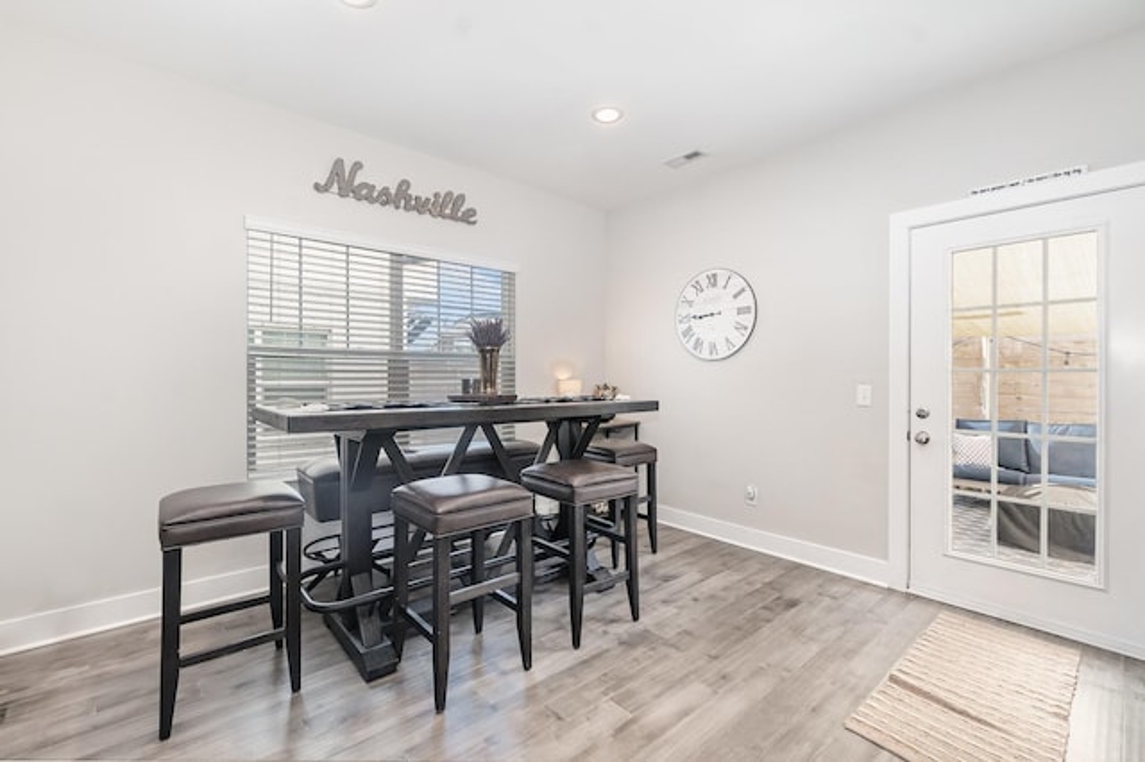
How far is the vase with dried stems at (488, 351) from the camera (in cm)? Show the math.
Opposite edges: (489, 317), (489, 395)
Actual span ≈ 36.3 cm
Span in the image = 395 - 317 = 78 px
Focal length ≈ 520 px
Depth = focal length × actual span / span in the image = 520 × 36.3 / 78 = 242.0 cm
